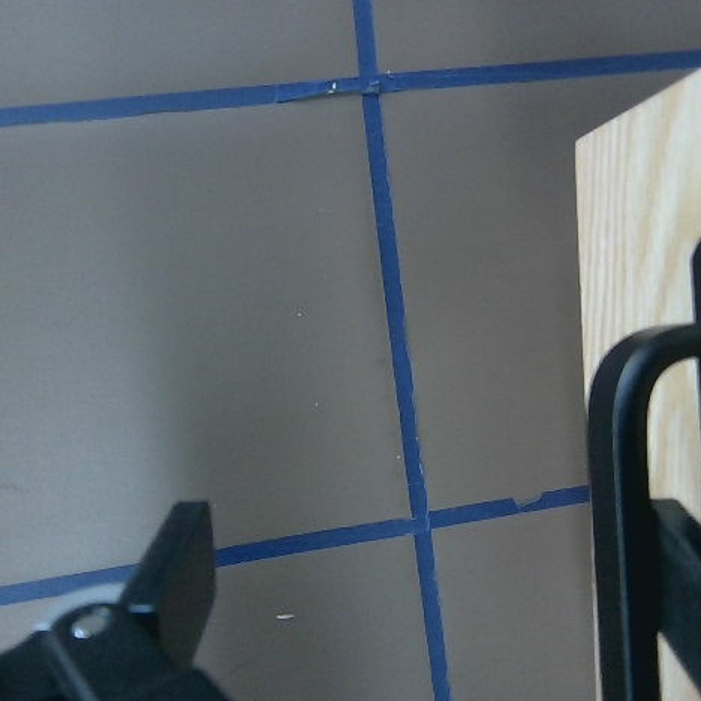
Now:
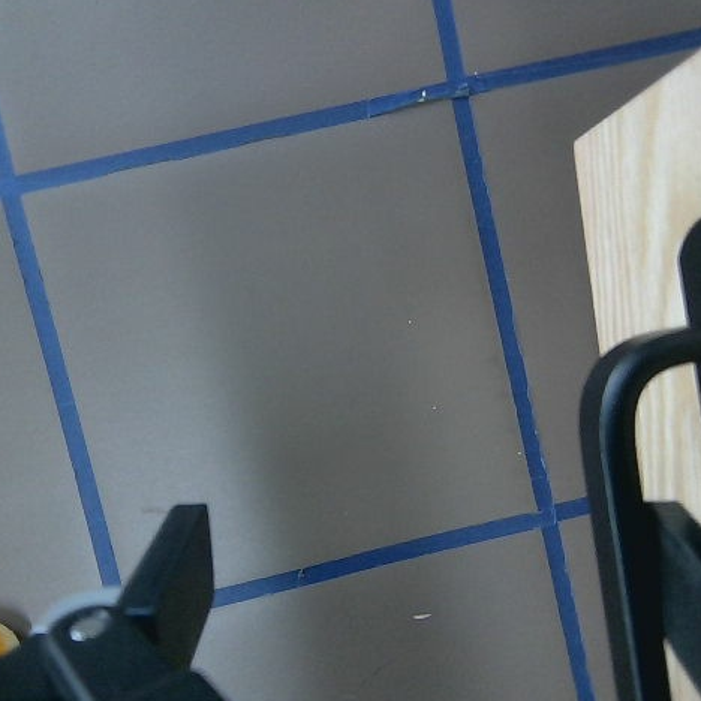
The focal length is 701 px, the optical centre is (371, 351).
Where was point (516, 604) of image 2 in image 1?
[382, 610]
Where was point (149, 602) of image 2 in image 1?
on the gripper
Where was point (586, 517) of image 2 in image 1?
[460, 526]
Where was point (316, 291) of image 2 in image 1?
[205, 273]
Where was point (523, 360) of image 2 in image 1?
[410, 364]
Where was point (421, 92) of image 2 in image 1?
[332, 83]
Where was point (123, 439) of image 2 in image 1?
out of view
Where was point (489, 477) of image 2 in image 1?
[366, 479]
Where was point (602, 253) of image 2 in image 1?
moved
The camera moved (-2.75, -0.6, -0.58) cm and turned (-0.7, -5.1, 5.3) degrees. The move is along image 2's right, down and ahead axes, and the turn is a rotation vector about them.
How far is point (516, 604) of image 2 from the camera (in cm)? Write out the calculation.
Same point in image 1: (382, 610)
Lens distortion: small
With the camera's turn undone = (382, 610) rotated by (0.7, 5.1, -5.3) degrees = (468, 597)
Disparity in x = 468 - 516 = -48 px
Pixels from centre = 468 - 371 = 97 px
Depth = (focal length * move right - pixels from centre * move ahead) / disparity = (701 * (-2.75) - 97 * (-0.58)) / (-48) = (-1927.75 - (-56.26)) / (-48) = -1871.49 / (-48) = 39.0 cm
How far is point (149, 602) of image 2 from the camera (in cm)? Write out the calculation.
Same point in image 1: it moves with the camera, so can't triangulate
Estimated depth ≈ 10.8 cm
